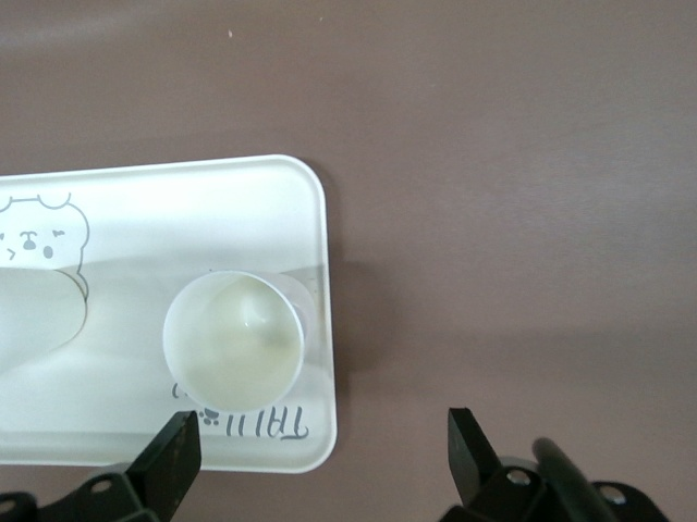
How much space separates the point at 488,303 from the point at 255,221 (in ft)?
0.555

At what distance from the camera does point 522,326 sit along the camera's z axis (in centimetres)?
27.9

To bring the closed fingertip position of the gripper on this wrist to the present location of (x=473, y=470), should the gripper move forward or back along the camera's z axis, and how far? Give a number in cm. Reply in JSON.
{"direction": "back", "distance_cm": 4.8}

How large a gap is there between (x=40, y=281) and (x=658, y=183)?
0.412m

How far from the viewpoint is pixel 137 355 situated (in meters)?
0.318

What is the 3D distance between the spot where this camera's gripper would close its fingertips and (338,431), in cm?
15.1

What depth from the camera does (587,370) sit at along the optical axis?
27.5cm

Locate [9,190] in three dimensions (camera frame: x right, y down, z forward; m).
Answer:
(-0.264, -0.056, 0.323)

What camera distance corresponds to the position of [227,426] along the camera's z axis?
30.9cm

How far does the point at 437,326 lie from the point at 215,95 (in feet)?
0.739

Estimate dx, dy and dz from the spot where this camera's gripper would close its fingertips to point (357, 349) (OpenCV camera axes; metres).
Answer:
(0.015, 0.001, 0.132)

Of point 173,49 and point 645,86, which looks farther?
point 173,49

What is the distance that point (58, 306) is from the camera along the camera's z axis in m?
0.295

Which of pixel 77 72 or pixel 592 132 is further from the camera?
pixel 77 72

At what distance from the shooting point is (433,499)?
29.5 cm

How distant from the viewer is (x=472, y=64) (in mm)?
273

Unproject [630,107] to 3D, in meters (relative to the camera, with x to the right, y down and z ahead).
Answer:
(0.175, -0.098, 0.262)

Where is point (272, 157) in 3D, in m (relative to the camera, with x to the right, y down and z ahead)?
(-0.053, -0.072, 0.286)

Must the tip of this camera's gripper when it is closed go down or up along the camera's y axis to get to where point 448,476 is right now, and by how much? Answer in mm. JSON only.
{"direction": "down", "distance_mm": 90}

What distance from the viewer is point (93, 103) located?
311 millimetres

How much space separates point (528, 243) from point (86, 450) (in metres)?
0.364

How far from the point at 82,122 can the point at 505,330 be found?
0.342 m

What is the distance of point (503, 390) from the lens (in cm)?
28.4

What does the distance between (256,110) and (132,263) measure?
0.146 m
